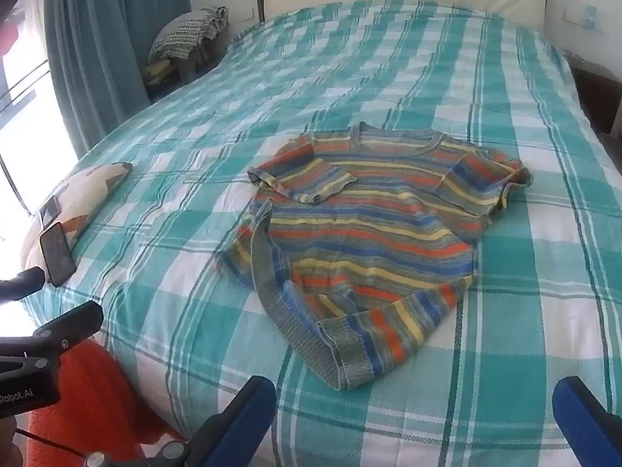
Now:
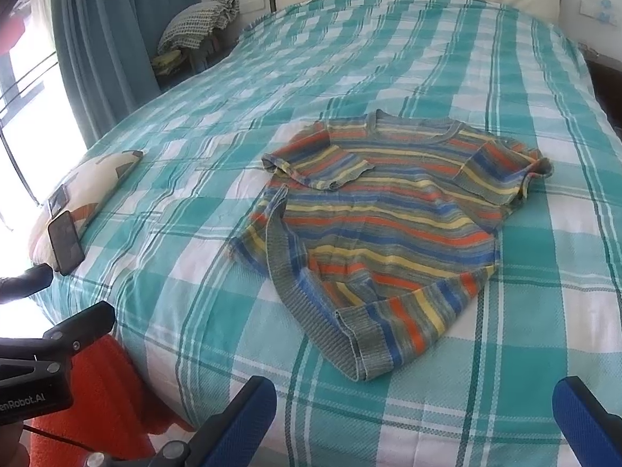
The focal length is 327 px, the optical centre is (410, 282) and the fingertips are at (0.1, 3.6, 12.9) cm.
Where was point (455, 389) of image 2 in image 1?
[435, 397]
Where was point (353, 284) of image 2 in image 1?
[335, 296]
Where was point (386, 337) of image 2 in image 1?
[367, 348]
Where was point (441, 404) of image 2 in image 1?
[421, 411]
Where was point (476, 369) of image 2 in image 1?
[455, 377]
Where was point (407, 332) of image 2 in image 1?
[388, 342]
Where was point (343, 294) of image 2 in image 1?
[325, 306]
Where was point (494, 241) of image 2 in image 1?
[473, 252]
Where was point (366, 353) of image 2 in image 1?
[348, 363]
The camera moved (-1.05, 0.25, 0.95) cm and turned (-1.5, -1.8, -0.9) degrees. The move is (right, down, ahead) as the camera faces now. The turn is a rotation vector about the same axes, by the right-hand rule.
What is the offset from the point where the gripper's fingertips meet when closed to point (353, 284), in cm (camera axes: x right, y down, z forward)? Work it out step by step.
Match in image 1: (335, 296)
Lens distortion: small
With the camera's turn undone = (335, 296) rotated by (1.5, 1.8, 0.9) degrees = (346, 286)
Disparity in x = 346 - 353 = -7 px, too small to triangulate
Depth ≈ 34.2 cm
Right of the camera = (x - centre x) × depth / focal length = (353 - 410) × 34.2 / 327 = -6.0 cm
Down from the camera = (y - centre y) × depth / focal length = (284 - 282) × 34.2 / 327 = 0.2 cm
Offset = (right, down, depth) - fingertips = (-6.0, 0.2, 34.2) - (0.1, 3.6, 12.9) = (-6.1, -3.4, 21.3) cm
If I closed now, would that point be between the fingertips? no
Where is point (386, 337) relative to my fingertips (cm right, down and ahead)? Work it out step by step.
Match in image 1: (367, 348)
Lens distortion: small
With the camera's turn undone = (367, 348) rotated by (1.5, 1.8, 0.9) degrees = (377, 338)
Disparity in x = 377 - 386 = -9 px, too small to triangulate
Depth ≈ 30.9 cm
Right of the camera = (x - centre x) × depth / focal length = (386 - 410) × 30.9 / 327 = -2.3 cm
Down from the camera = (y - centre y) × depth / focal length = (337 - 282) × 30.9 / 327 = 5.2 cm
Offset = (right, down, depth) - fingertips = (-2.3, 5.2, 30.9) - (0.1, 3.6, 12.9) = (-2.4, 1.6, 18.0) cm
If I closed now, would that point be between the fingertips? no
